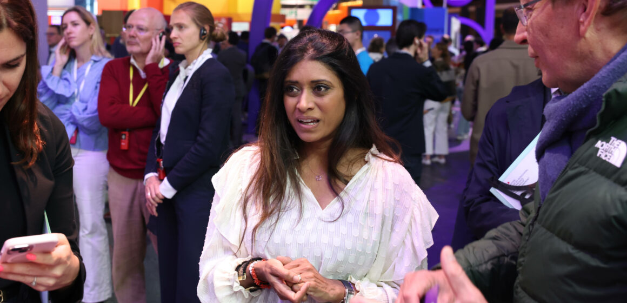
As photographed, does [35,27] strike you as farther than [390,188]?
No

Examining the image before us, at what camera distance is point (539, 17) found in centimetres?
120

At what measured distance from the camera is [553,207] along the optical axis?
1.03 meters

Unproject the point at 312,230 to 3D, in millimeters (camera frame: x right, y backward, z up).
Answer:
(-3, -1914, -278)

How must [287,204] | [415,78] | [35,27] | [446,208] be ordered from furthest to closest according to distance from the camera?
[446,208] → [415,78] → [287,204] → [35,27]

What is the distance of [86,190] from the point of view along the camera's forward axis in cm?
381

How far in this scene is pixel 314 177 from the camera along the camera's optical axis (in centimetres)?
209

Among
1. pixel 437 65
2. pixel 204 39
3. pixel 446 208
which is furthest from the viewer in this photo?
pixel 437 65

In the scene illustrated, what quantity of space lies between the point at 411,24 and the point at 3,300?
442 cm

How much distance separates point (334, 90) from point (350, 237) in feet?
1.83

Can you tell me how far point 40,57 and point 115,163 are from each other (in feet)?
4.41

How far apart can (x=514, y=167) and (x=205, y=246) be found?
3.79 ft

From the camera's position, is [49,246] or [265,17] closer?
[49,246]

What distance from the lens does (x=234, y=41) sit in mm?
9500

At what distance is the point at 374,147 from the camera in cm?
217

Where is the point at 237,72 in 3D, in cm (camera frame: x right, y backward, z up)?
(-114, -806, 118)

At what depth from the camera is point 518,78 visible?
4.31 metres

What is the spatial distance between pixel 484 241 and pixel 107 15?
8.81 meters

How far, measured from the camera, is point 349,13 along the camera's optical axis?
38.1ft

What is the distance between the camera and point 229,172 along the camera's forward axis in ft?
6.76

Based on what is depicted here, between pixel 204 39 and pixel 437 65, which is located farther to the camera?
pixel 437 65

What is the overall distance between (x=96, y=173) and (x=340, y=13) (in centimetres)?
1638

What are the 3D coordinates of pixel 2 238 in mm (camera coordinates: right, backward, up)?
(-861, -1503, -242)
